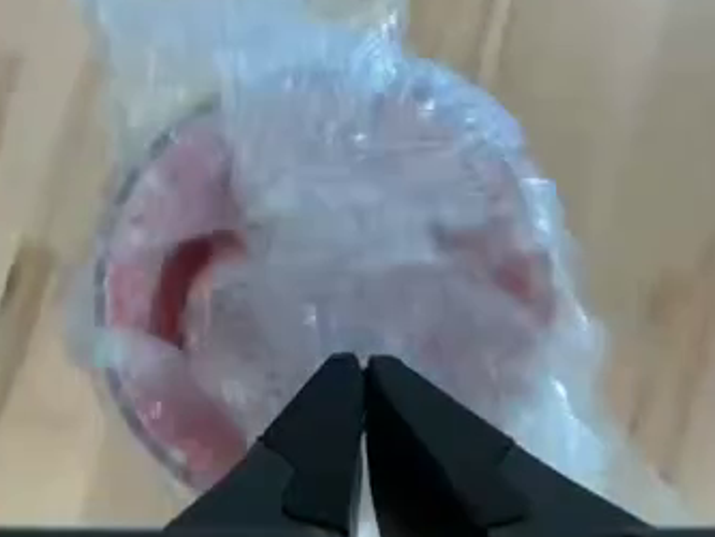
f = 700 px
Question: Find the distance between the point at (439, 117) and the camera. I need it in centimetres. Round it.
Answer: 13

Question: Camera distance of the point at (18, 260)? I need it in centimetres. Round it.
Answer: 21

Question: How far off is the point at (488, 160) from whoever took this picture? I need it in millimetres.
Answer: 128

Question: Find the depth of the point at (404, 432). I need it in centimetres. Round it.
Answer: 8

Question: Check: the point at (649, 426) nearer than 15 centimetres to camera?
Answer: No.

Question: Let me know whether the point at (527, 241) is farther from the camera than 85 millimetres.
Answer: Yes.

